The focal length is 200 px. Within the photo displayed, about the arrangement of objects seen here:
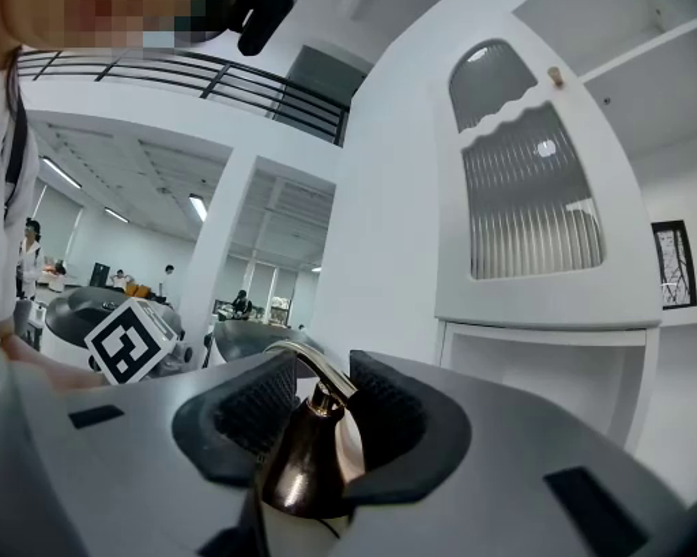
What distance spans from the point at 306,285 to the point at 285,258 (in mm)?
869

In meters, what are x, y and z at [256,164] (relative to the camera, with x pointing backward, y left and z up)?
(-1.571, 0.825, 1.024)

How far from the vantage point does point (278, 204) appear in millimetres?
2652

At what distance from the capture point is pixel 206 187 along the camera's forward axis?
2.394 metres

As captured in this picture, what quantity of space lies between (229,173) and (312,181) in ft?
2.527

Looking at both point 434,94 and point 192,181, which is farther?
point 192,181

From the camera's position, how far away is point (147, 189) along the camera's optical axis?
93.05 inches

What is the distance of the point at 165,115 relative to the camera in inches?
41.11

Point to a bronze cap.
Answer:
(301, 458)

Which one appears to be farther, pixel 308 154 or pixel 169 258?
pixel 169 258

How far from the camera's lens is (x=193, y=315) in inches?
47.15

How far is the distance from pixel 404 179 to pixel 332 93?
12.262ft

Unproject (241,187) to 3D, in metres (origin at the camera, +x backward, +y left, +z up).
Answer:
(-1.387, 0.838, 0.705)

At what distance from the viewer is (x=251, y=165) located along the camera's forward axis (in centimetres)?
142.5

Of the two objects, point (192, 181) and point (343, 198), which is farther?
point (192, 181)

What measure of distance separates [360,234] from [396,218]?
0.334 m

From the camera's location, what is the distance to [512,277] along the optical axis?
0.234 metres

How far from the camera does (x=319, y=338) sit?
4.700 feet
